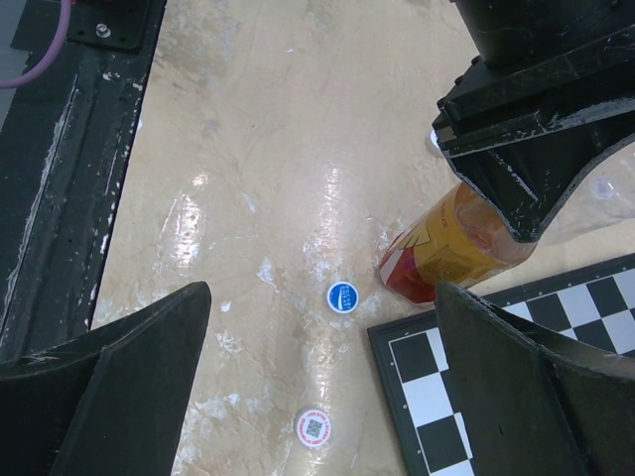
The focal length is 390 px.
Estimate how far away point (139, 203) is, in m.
0.359
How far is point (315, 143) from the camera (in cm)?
40.8
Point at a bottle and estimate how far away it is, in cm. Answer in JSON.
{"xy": [461, 243], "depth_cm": 24.1}
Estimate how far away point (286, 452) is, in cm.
31.5
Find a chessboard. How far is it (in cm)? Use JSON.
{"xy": [585, 304], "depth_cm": 37.6}
